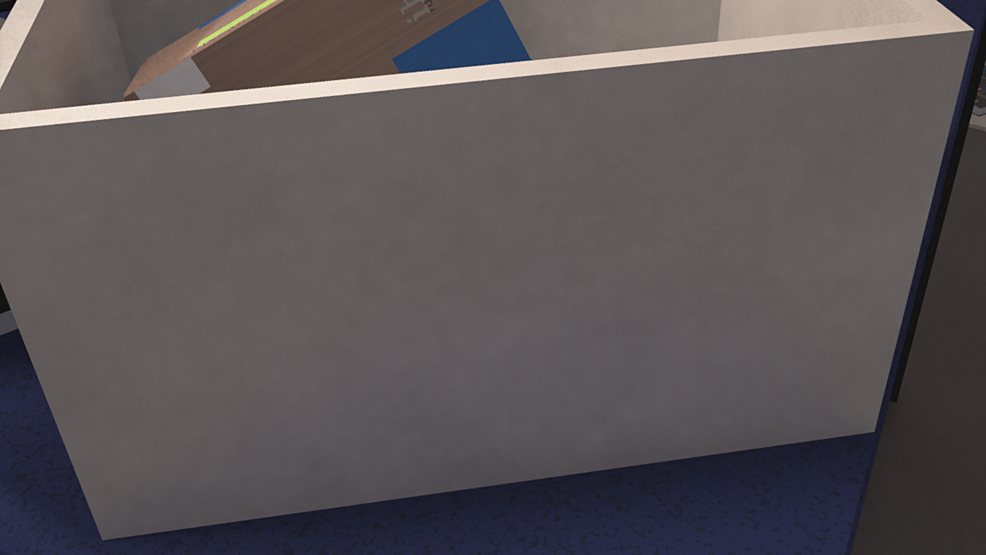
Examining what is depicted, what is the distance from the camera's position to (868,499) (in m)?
1.183

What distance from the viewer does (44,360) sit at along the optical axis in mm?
340

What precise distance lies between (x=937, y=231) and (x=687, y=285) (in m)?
0.897

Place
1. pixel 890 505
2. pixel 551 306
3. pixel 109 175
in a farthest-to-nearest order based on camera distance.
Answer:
1. pixel 890 505
2. pixel 551 306
3. pixel 109 175

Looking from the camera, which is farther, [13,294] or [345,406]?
[345,406]

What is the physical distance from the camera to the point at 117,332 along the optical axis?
0.338 metres

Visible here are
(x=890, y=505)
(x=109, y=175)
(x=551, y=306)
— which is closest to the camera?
(x=109, y=175)

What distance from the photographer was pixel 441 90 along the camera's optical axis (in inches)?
12.00

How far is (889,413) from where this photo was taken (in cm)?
128.9

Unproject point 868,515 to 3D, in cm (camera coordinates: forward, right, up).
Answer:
(116.5, 41.4, -26.2)

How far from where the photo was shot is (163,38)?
479 millimetres

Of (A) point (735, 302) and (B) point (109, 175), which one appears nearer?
(B) point (109, 175)

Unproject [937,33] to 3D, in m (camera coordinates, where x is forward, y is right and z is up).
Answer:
(0.318, 0.134, 0.073)

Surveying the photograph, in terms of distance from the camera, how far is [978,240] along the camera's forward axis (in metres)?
1.571

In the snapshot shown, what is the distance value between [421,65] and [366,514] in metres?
0.168

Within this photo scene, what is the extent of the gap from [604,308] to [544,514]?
0.086 meters

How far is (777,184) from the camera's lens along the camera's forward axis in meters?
0.342

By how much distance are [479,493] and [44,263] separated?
0.178m

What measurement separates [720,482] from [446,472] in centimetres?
10.4

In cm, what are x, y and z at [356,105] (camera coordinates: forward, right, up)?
(30.3, -3.9, 4.9)

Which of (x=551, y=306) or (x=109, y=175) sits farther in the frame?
(x=551, y=306)

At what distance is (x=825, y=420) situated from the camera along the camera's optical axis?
0.413 meters

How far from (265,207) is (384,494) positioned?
134 mm
